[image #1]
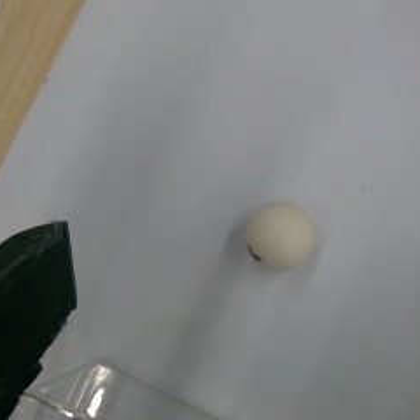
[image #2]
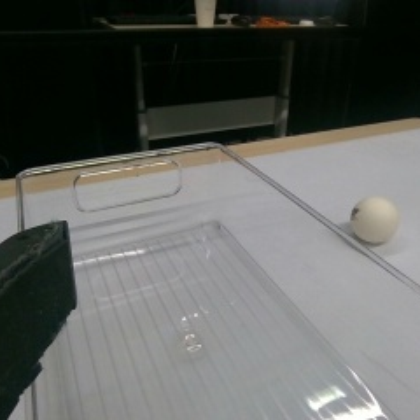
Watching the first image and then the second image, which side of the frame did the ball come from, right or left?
left
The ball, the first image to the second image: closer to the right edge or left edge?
right edge
